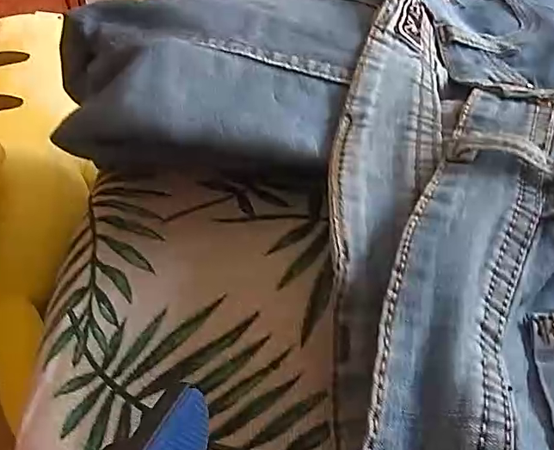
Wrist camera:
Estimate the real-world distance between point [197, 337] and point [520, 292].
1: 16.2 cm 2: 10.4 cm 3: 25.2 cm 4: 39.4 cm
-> 2: 10.4 cm
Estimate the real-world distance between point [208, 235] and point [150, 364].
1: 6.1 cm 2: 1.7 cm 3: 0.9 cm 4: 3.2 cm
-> 1: 6.1 cm
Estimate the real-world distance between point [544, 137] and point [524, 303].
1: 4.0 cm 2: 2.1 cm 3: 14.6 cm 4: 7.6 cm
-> 4: 7.6 cm
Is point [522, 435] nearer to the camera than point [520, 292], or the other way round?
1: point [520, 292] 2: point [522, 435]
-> 2: point [522, 435]
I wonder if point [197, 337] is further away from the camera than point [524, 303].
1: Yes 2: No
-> 1: Yes
